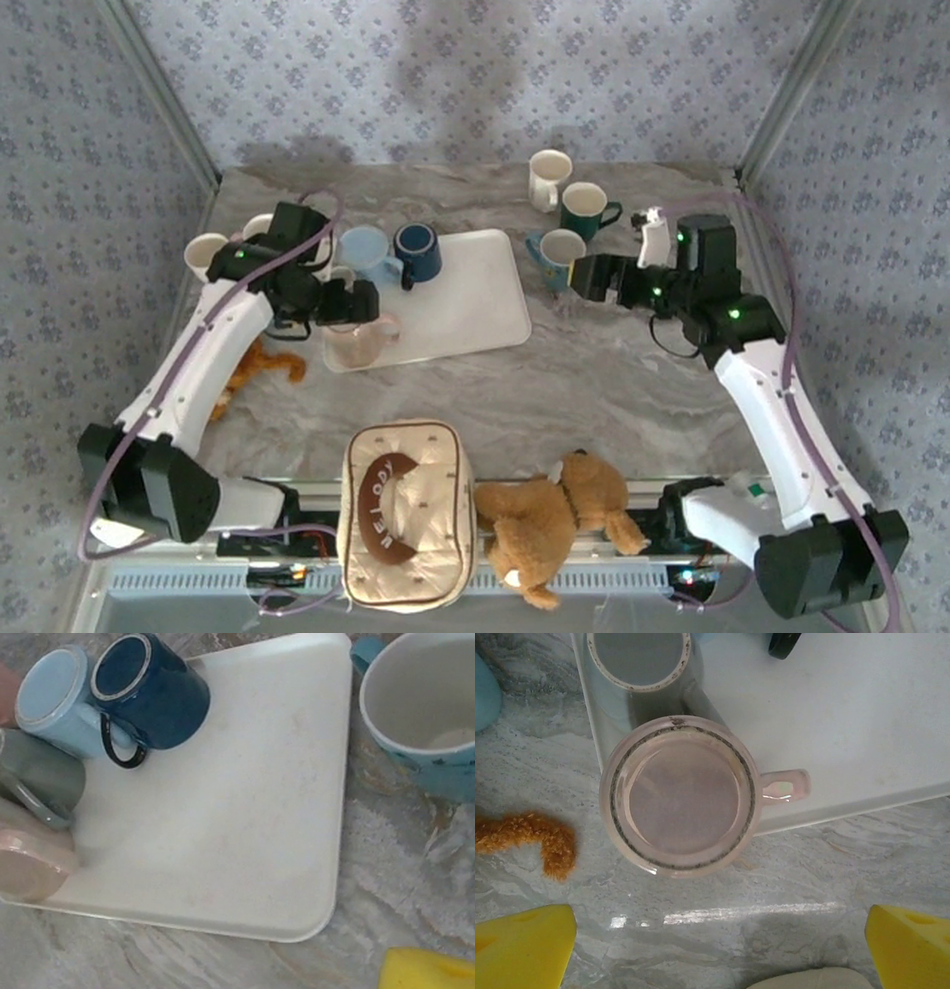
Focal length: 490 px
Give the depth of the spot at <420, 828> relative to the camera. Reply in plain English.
The range from the camera to the spot at <420, 828> is 13.7 in.
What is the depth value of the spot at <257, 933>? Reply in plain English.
In camera coordinates, the spot at <257, 933> has a depth of 14.7 in.
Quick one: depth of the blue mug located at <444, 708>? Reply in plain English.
Measured from the camera, the blue mug located at <444, 708> is 13.3 in away.
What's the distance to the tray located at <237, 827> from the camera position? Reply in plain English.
From where the picture was taken, the tray located at <237, 827> is about 16.3 in away.
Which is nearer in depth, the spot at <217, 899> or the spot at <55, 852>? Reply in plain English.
Measured from the camera, the closer of the spot at <217, 899> and the spot at <55, 852> is the spot at <217, 899>.
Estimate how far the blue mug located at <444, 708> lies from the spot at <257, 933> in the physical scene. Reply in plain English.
As the crow flies, the spot at <257, 933> to the blue mug located at <444, 708> is 8.0 in.
